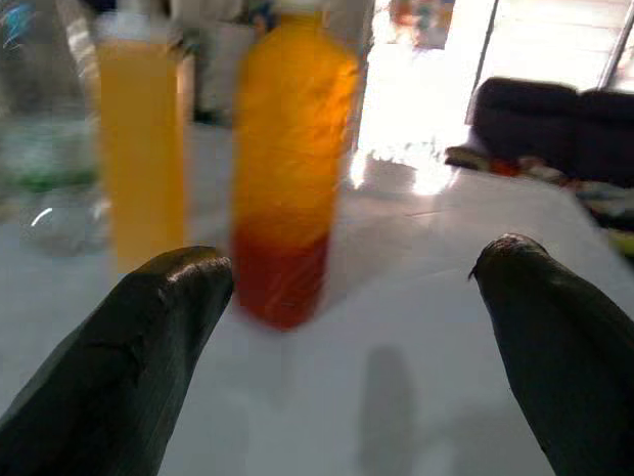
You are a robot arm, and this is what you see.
- What's the depth to the spot at (x=264, y=400), in cm?
- About 21.3 centimetres
- Could you tell me how far apart the spot at (x=396, y=346) and the spot at (x=26, y=350) really are, in cm?
- About 21.5 centimetres
- Figure out whether the spot at (x=552, y=323) or the spot at (x=313, y=178) is nearer the camera.
- The spot at (x=552, y=323)
- Please determine how far apart the spot at (x=552, y=323) and the spot at (x=264, y=400) are. [cm]
- About 17.0 centimetres
